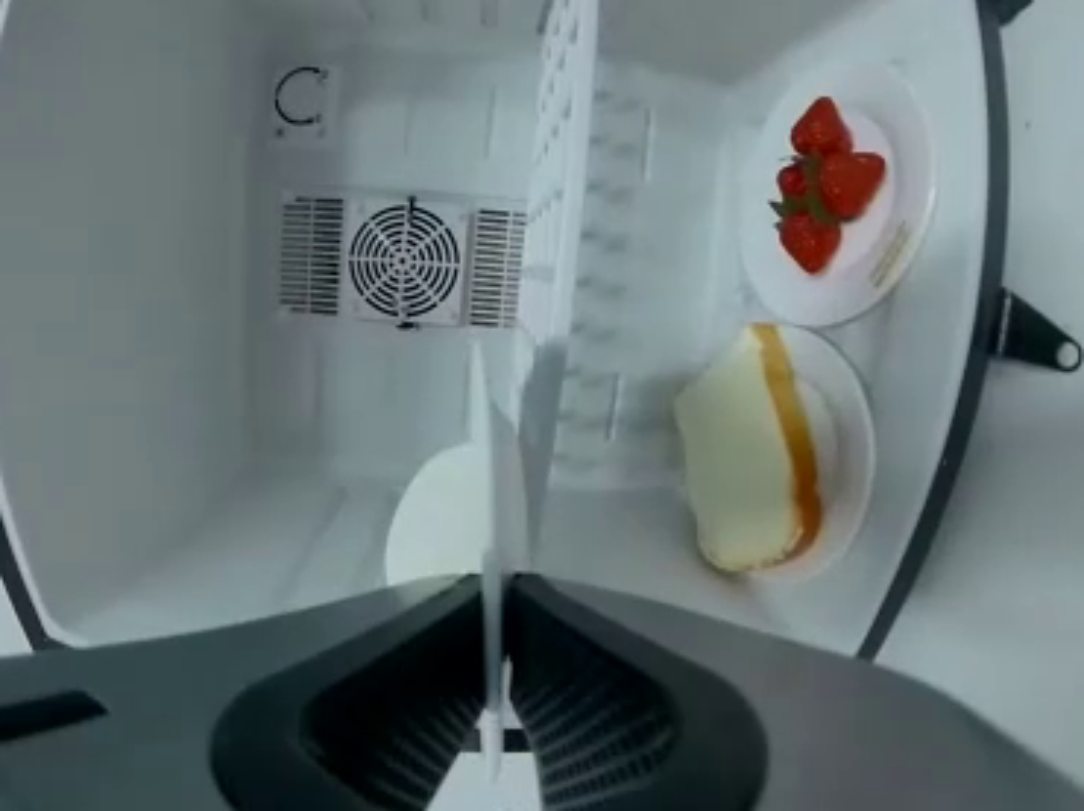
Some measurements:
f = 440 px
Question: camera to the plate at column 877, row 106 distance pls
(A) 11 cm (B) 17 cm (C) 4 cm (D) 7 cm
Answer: B

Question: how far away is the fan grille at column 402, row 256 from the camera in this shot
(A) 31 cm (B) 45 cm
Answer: A

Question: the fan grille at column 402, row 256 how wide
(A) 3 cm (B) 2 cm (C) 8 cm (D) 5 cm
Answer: C

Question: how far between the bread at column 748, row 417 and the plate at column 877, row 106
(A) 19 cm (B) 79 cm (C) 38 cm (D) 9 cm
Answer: A

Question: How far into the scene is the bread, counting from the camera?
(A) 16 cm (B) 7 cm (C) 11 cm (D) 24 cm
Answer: D

